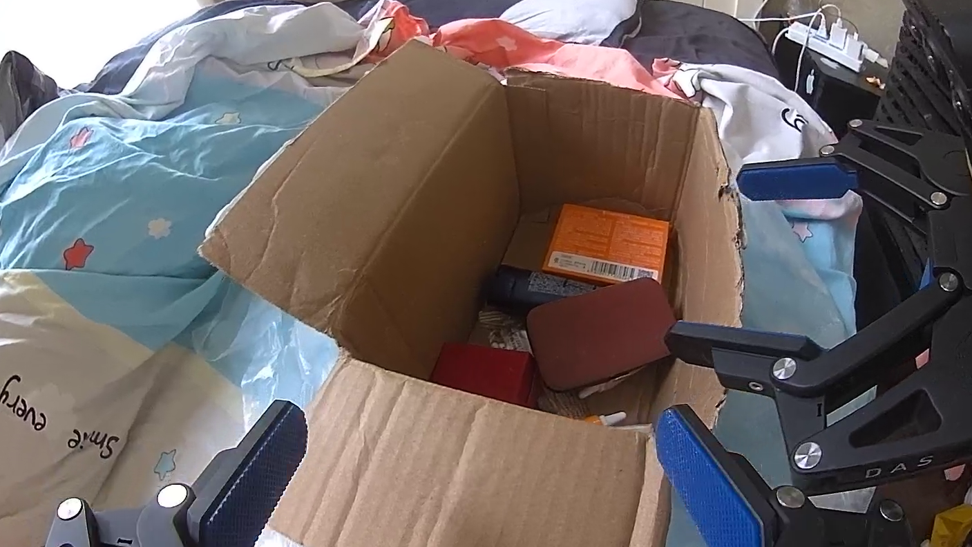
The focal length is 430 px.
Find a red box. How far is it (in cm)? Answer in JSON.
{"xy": [487, 372], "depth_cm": 27.8}
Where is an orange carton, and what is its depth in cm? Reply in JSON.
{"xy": [606, 238], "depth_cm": 35.1}
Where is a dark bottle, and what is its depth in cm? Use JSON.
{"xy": [539, 288], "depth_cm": 32.9}
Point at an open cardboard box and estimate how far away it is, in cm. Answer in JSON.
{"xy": [427, 199], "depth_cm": 23.9}
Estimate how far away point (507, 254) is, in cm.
39.1
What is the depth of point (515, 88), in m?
0.304
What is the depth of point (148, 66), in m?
0.360
